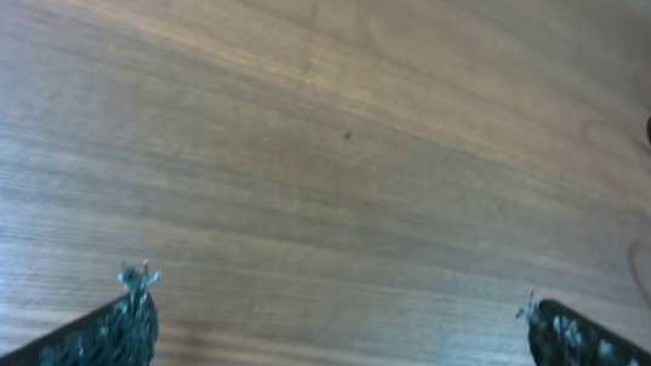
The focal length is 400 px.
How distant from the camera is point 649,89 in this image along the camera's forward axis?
0.43 meters

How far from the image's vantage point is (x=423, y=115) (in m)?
0.24

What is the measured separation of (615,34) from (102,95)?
566 millimetres

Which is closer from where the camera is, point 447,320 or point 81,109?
point 81,109

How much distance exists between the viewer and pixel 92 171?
0.15 meters

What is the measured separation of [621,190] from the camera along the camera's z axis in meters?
0.30

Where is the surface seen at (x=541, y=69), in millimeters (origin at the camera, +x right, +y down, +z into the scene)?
(192, -101, 335)

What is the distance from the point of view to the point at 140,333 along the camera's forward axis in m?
0.09

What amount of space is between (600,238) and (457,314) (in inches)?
5.92

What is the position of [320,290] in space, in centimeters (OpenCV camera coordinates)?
(-0.2, 4.4, 16.2)

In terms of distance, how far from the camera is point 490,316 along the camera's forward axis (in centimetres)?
19.0

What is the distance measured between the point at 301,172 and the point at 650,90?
1.547ft

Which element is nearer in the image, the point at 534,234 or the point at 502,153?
the point at 534,234

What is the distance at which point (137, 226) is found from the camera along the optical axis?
0.477 ft

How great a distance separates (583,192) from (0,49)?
33.9 cm

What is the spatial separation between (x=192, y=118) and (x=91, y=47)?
5.0 cm

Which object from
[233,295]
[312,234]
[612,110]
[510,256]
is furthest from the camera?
[612,110]

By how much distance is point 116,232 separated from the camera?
5.58 inches

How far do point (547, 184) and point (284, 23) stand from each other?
7.94 inches

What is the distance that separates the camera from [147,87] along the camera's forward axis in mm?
171

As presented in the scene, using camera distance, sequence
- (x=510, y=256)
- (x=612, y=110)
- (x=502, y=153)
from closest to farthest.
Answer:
1. (x=510, y=256)
2. (x=502, y=153)
3. (x=612, y=110)

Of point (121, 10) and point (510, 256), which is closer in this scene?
point (121, 10)

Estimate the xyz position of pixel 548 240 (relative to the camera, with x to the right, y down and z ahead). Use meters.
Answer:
(0.138, 0.036, 0.234)
